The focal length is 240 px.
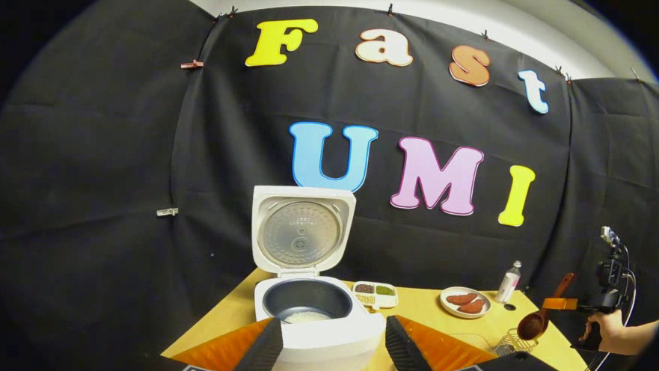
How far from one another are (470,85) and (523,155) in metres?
0.432

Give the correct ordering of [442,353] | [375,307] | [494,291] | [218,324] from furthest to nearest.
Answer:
[494,291]
[375,307]
[218,324]
[442,353]

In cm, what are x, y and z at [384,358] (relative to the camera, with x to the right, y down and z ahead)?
(13.1, 45.2, 40.6)

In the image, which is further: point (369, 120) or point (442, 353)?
point (369, 120)

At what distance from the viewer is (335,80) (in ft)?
2.891

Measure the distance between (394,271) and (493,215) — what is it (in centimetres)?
52.4

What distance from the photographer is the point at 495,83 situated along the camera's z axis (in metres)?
0.802

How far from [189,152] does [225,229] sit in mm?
414

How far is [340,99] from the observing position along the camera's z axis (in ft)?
2.906

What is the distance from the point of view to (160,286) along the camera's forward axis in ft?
2.523

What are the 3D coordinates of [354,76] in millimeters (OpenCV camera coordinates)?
(97, -503, 875)

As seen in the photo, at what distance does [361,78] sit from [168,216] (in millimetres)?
1038

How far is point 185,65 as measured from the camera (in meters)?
0.807

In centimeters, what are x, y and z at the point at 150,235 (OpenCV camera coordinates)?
(-73.5, 20.8, 75.9)

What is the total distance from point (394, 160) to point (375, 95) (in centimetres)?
30.5

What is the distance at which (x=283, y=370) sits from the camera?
0.297m

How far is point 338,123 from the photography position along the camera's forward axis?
89.5cm

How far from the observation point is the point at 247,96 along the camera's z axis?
0.902 meters

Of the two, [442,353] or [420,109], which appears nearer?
[442,353]

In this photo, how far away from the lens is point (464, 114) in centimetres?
83.4

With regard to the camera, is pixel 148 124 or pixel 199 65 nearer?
pixel 148 124

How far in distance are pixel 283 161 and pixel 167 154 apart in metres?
0.517

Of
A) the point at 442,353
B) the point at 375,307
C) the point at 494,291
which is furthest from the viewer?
the point at 494,291
